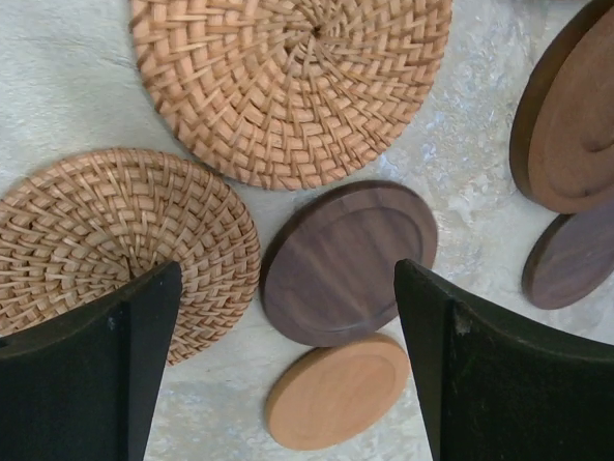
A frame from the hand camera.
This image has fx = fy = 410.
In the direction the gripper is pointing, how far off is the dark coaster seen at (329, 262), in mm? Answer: about 19 mm
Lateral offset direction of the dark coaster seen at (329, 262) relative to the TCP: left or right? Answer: right
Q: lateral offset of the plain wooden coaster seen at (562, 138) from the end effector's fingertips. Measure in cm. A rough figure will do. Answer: 13 cm to the right
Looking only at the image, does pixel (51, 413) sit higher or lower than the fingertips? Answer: lower
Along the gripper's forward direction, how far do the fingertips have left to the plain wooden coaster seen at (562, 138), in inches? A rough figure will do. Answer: about 3 in
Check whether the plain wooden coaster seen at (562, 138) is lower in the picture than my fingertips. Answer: no
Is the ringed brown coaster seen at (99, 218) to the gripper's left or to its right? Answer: left
